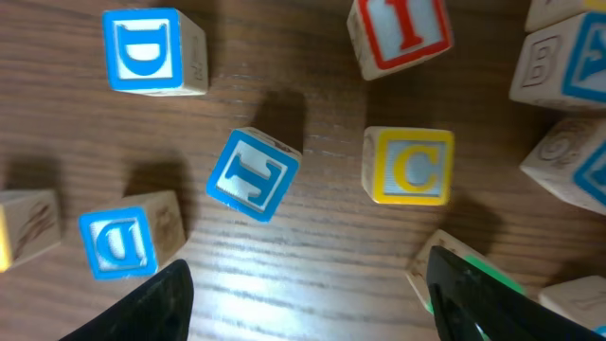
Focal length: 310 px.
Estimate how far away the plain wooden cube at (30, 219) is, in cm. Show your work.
True size ≈ 3.2 cm
Opposite edges: (30, 190), (30, 258)
Apparent size = 258 − 190 = 68 px
Distance = focal length × true size ÷ apparent size = 310 × 3.2 ÷ 68 = 14.6 cm
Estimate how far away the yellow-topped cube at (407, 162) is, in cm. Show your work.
True size ≈ 3.0 cm
Opposite edges: (405, 203), (409, 128)
Apparent size = √((409 − 405)² + (203 − 128)²) = 75 px
Distance = focal length × true size ÷ apparent size = 310 × 3.0 ÷ 75 = 12.4 cm
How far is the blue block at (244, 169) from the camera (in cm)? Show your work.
True size ≈ 3.0 cm
Opposite edges: (219, 157), (286, 190)
Apparent size = √((286 − 219)² + (190 − 157)²) = 75 px
Distance = focal length × true size ÷ apparent size = 310 × 3.0 ÷ 75 = 12.4 cm
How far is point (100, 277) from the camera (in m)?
0.134
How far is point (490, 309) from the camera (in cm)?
6.5
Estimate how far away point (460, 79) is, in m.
0.143
